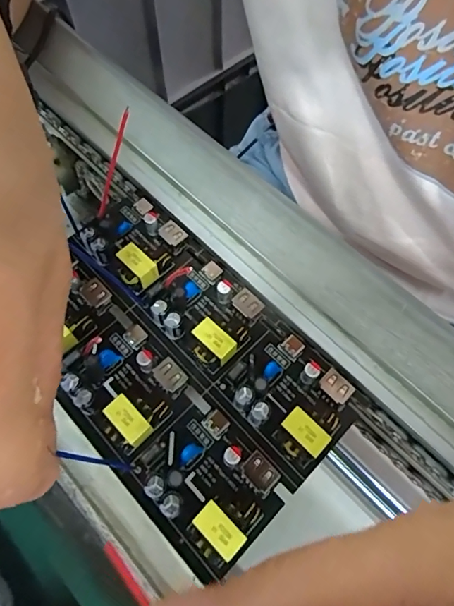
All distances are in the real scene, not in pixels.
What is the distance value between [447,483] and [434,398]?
0.03 metres

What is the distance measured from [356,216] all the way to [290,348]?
0.14 meters

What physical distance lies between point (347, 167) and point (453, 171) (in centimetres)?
7.0

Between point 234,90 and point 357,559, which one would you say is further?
point 234,90

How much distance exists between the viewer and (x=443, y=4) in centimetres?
18.1

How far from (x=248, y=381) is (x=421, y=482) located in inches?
3.65

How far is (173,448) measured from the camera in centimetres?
18.8

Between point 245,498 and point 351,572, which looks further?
point 245,498

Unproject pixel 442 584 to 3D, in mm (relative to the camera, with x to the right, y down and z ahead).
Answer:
(35, 46, 78)

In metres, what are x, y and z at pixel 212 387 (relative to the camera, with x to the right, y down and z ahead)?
(-0.006, 0.035, 0.197)

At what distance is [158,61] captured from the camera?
2.158 ft

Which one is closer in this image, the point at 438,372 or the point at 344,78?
the point at 438,372

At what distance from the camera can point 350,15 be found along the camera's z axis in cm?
19.8

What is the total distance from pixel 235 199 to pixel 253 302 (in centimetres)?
5.3

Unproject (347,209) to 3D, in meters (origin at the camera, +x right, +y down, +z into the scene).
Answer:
(0.081, -0.063, 0.299)

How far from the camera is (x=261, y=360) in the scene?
20.2 cm

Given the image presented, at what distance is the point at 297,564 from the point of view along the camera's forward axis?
95mm

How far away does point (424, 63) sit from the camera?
19.5 cm

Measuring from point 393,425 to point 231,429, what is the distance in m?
0.07

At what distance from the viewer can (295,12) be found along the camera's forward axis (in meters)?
0.22

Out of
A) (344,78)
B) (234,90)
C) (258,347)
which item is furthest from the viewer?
(234,90)

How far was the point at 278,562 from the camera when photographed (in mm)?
98

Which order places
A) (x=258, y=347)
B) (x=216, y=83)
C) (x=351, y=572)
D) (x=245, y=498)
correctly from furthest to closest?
(x=216, y=83) > (x=258, y=347) > (x=245, y=498) > (x=351, y=572)
